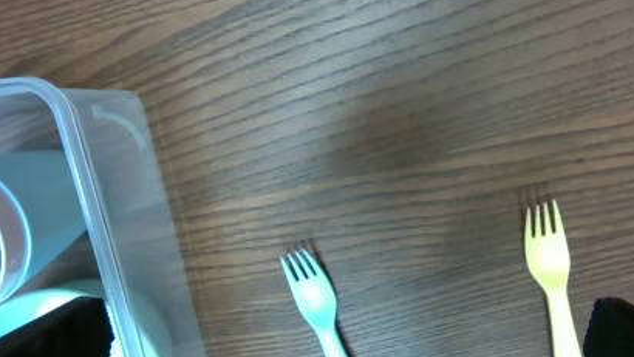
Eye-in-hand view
distance camera to the surface at (135,64):
310 millimetres
the surface at (172,249) camera distance:
335 millimetres
measured distance the surface at (483,214) to the surface at (353,173):
83 millimetres
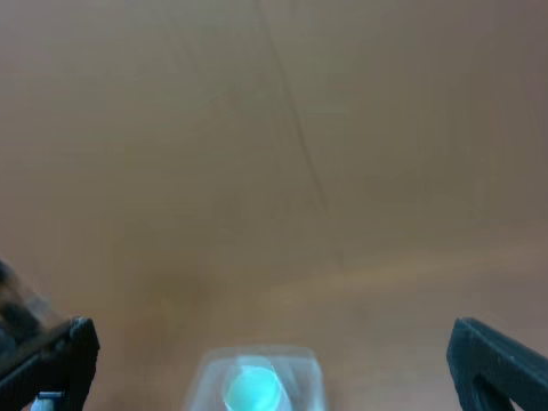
distance camera to the surface at (282,217):
735 millimetres
the surface at (43,383) camera distance:
74 millimetres
measured distance the surface at (43,383) to the surface at (464,248):
769 millimetres
